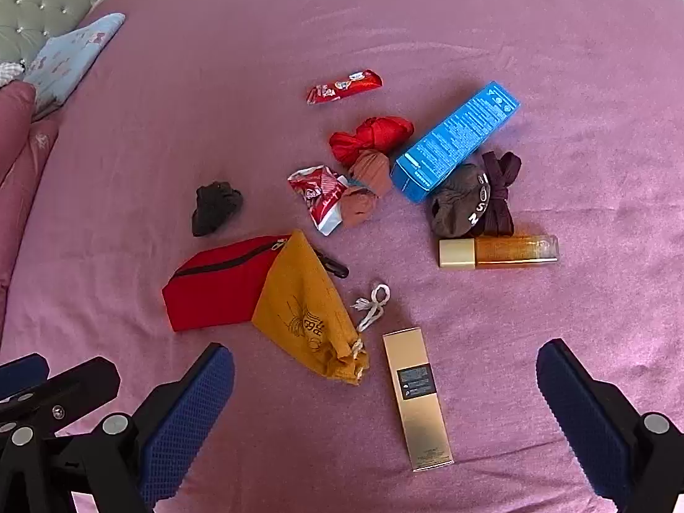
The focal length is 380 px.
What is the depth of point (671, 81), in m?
0.44
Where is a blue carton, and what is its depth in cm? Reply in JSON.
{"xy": [456, 142], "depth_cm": 39.5}
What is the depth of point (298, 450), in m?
0.32
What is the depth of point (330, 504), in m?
0.29
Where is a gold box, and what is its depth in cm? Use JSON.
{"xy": [418, 398], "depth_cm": 30.0}
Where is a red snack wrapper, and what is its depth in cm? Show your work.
Location: (345, 86)
Endpoints: (306, 98), (379, 76)
Span in pixels = √((379 - 306)² + (98 - 76)²) = 76 px
True span ≈ 10.8 cm
Distance = focal length · true span / span in pixels = 380 · 10.8 / 76 = 54.0 cm
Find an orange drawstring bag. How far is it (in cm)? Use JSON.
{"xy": [306, 312], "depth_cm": 32.8}
